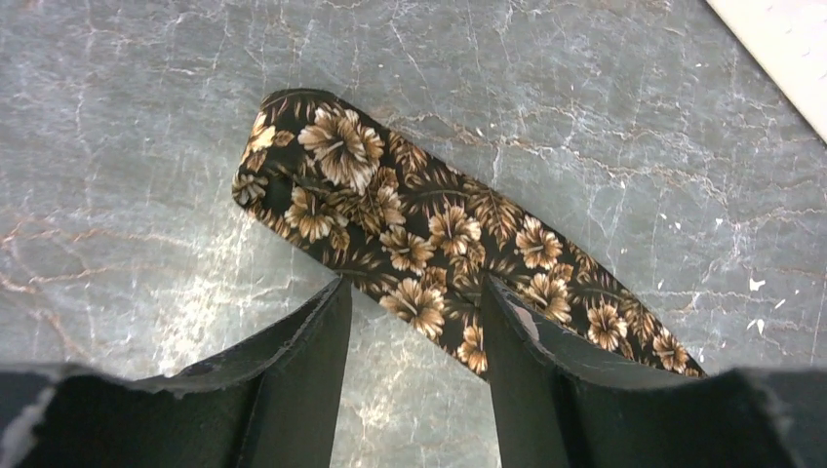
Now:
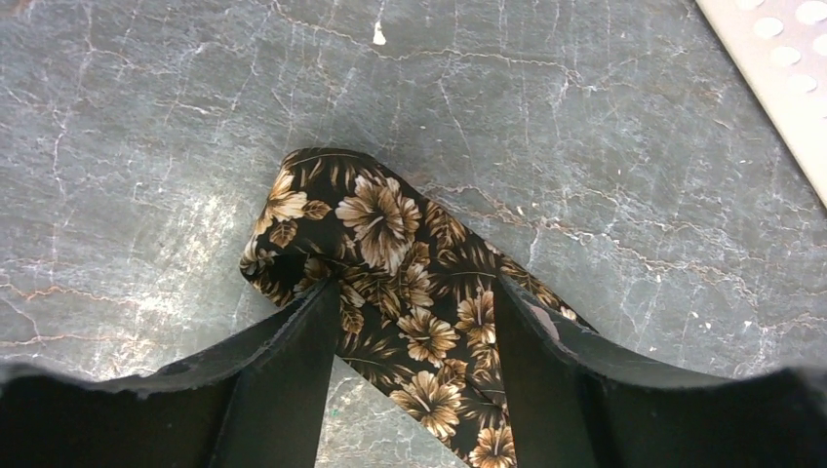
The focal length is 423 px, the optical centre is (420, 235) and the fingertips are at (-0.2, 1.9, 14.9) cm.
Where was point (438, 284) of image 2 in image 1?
[408, 203]
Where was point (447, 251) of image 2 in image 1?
[412, 175]
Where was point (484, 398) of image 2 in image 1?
[465, 300]
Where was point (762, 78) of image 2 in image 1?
out of view
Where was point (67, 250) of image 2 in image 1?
[99, 198]
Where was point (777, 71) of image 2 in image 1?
out of view
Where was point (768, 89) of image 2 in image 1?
out of view
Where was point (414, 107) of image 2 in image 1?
[371, 48]
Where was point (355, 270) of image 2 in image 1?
[336, 195]
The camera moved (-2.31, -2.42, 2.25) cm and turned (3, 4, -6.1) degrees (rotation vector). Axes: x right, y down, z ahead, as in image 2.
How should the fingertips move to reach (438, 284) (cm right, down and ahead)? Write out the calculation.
In image 1: (408, 203)
Lens distortion: small
Corrected for the turn = (408, 203) rotated by (-3, -4, 6.1) degrees = (381, 222)
Parallax in y = 222 - 284 = -62 px
Pixels from centre = 222 - 235 = -13 px
Depth = (focal length * move down - pixels from centre * move ahead) / parallax = (423 * (-2.42) - (-13) * 2.25) / (-62) = (-1023.66 - (-29.25)) / (-62) = -994.41 / (-62) = 16.0 cm
Right of the camera = (x - centre x) * depth / focal length = (438 - 420) * 16.0 / 423 = 0.7 cm
Down from the camera = (y - centre y) * depth / focal length = (284 - 235) * 16.0 / 423 = 1.9 cm
From the fingertips = (right, down, depth) - fingertips = (0.7, 1.9, 16.0) - (-0.2, 1.9, 14.9) = (0.9, 0.0, 1.1) cm
Between the fingers? maybe
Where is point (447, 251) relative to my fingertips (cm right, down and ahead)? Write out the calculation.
In image 1: (412, 175)
Lens distortion: small
Corrected for the turn = (412, 175) rotated by (-3, -4, 6.1) degrees = (388, 195)
Parallax in x = 388 - 447 = -59 px
Pixels from centre = 388 - 420 = -32 px
Depth = (focal length * move right - pixels from centre * move ahead) / parallax = (423 * (-2.31) - (-32) * 2.25) / (-59) = (-977.13 - (-72)) / (-59) = -905.13 / (-59) = 15.3 cm
Right of the camera = (x - centre x) * depth / focal length = (447 - 420) * 15.3 / 423 = 1.0 cm
Down from the camera = (y - centre y) * depth / focal length = (251 - 235) * 15.3 / 423 = 0.6 cm
From the fingertips = (right, down, depth) - fingertips = (1.0, 0.6, 15.3) - (-0.2, 1.9, 14.9) = (1.2, -1.3, 0.4) cm
Between the fingers? maybe
